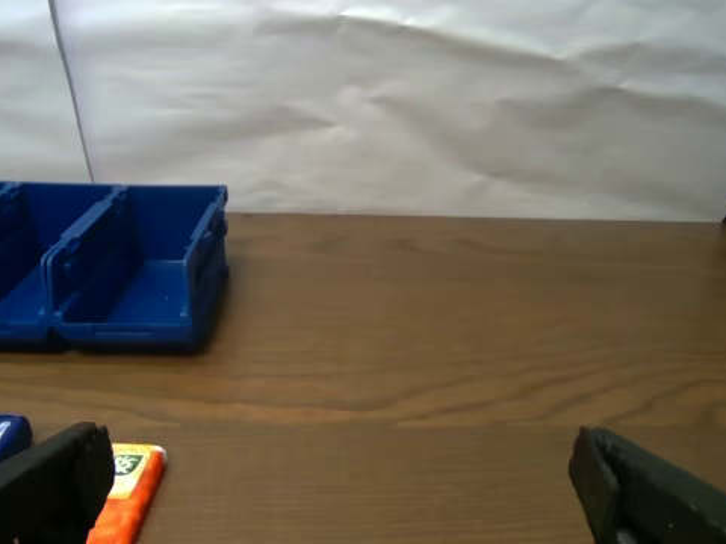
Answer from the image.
The tray @ x=64, y=265 and the spot at pixel x=280, y=271 are 20.0 centimetres apart.
The scene depth at the tray @ x=64, y=265 is 34.3 centimetres.
As far as I can tell, the white backdrop @ x=440, y=105 is 56.2 centimetres from the camera.
Looking at the spot at pixel x=156, y=103 and the spot at pixel x=8, y=331, what sits nearer the lens is the spot at pixel x=8, y=331.
